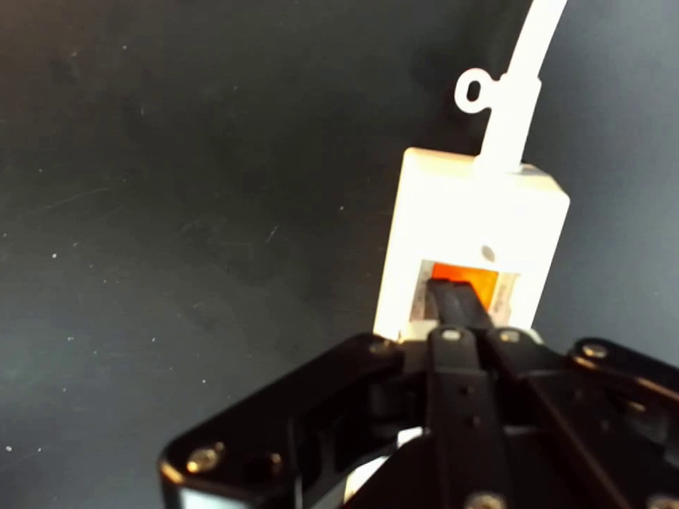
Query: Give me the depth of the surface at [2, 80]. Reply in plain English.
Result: About 19.2 centimeters from the camera.
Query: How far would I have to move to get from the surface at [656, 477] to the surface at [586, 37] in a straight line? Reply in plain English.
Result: The distance is about 14.8 centimeters.
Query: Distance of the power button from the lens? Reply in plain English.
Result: 17.3 centimeters.
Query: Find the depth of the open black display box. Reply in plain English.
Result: I don't see any open black display box in this image.
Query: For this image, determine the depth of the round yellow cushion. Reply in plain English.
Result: I can't find the round yellow cushion in this picture.
